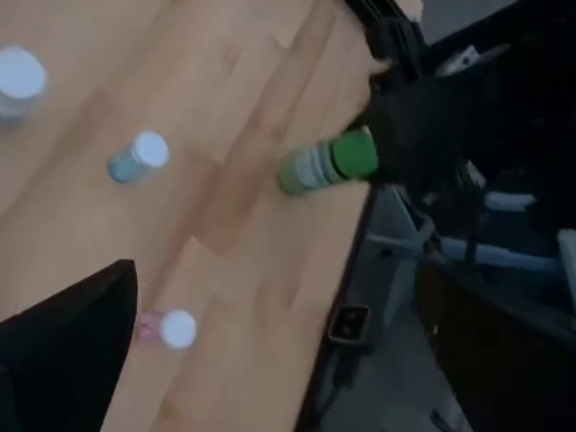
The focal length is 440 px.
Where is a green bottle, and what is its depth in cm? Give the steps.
Location: (328, 165)
Endpoints: (320, 143), (332, 185)
Size in pixels = √((332 - 320)² + (185 - 143)²) = 44 px
Real size ≈ 4.2 cm
Distance from the camera = focal length · real size / size in pixels = 440 · 4.2 / 44 = 42.0 cm
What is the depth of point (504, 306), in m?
0.08
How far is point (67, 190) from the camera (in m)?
0.35
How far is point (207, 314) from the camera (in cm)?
40.3
